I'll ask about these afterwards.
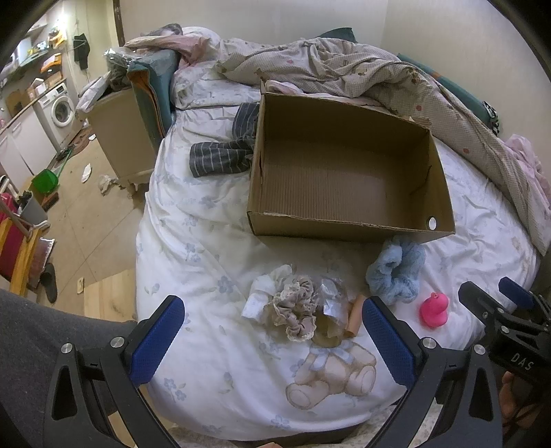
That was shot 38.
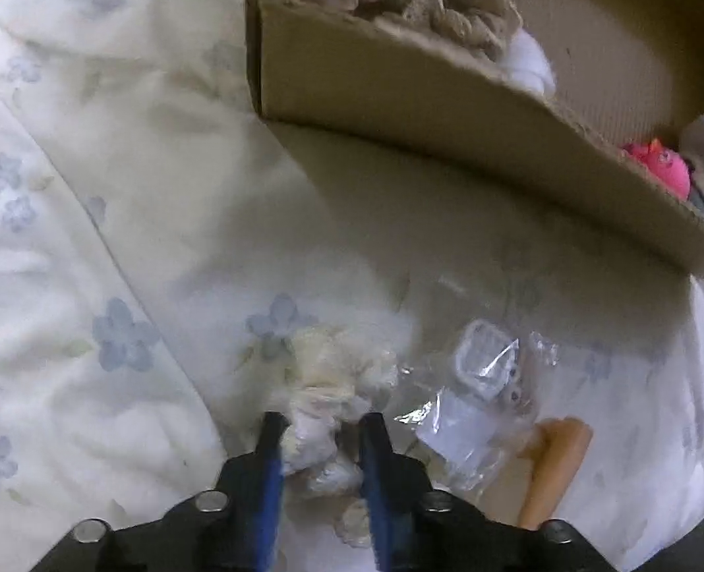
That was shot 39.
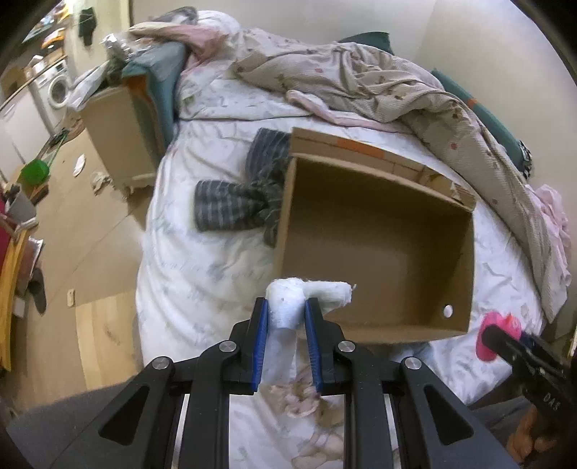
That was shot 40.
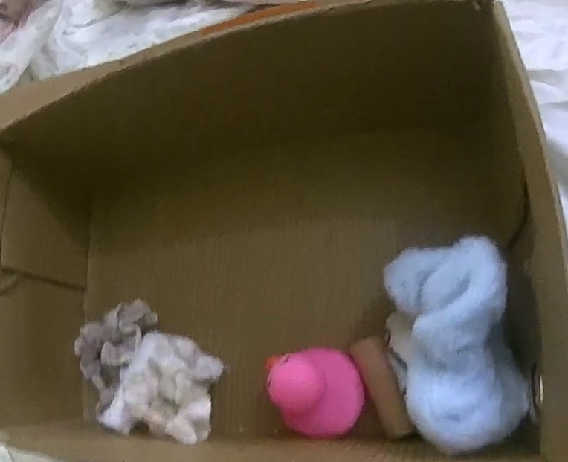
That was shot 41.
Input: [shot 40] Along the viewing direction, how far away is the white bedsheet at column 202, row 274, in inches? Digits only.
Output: 11.8
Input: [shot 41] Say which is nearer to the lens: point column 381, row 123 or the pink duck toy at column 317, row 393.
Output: pink duck toy at column 317, row 393
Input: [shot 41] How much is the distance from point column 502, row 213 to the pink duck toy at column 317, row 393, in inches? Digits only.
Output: 5.2
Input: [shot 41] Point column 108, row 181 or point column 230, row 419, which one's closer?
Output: point column 230, row 419
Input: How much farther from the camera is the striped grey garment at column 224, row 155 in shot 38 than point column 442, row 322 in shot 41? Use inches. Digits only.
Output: 8.1
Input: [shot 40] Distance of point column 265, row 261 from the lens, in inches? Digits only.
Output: 12.8
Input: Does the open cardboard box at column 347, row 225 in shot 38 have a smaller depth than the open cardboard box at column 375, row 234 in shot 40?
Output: yes
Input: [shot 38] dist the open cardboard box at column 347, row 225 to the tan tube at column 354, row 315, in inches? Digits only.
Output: 4.2
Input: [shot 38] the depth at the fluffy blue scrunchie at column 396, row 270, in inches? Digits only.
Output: 9.4
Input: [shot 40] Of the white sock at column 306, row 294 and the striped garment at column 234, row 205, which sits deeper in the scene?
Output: striped garment
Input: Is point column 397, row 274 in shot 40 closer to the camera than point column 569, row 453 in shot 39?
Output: no
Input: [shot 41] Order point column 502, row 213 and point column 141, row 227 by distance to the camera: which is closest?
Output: point column 502, row 213
